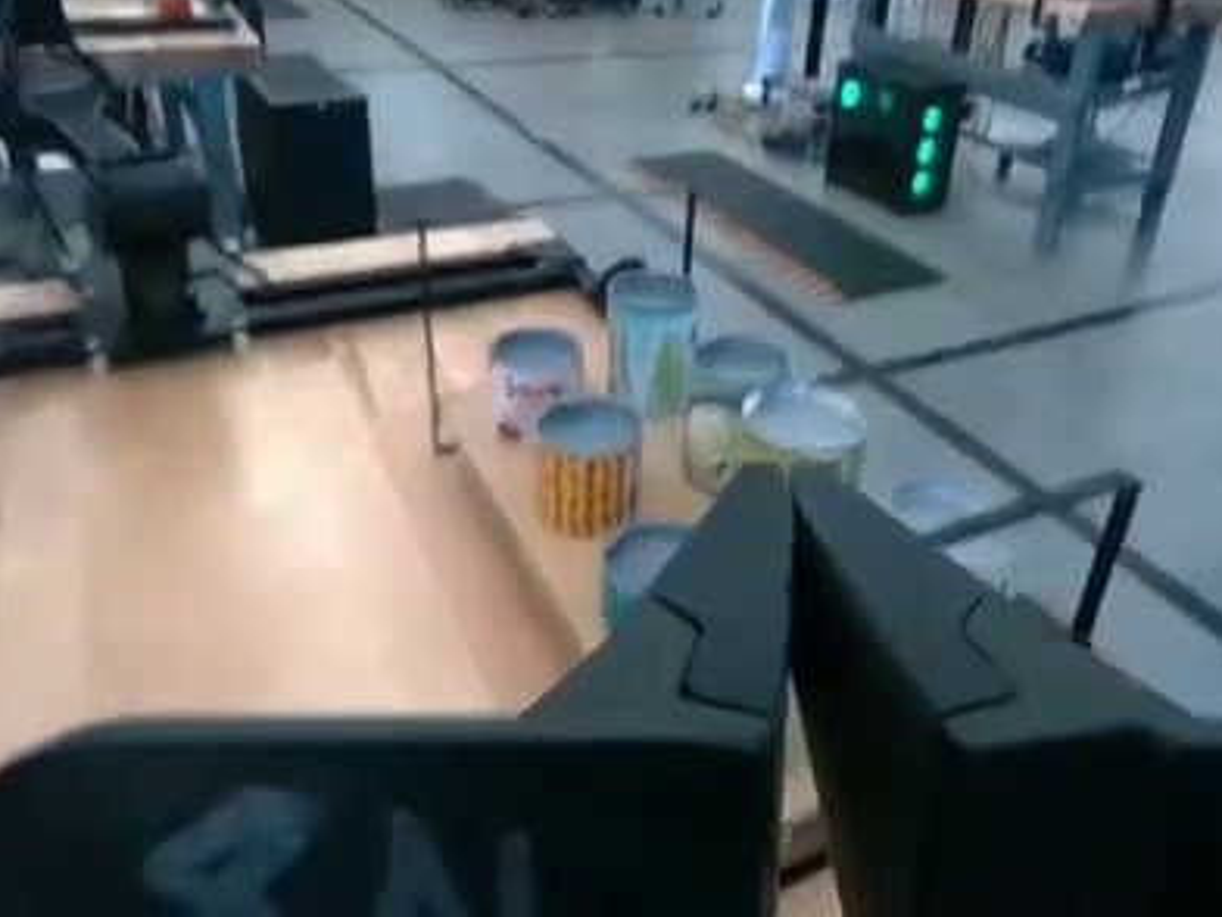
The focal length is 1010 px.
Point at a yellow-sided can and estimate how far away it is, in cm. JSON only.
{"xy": [590, 428], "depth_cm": 59.8}
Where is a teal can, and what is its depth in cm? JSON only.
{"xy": [653, 297], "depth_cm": 70.4}
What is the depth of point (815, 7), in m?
4.791
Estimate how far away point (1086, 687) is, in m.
0.062
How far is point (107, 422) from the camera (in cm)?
74.4
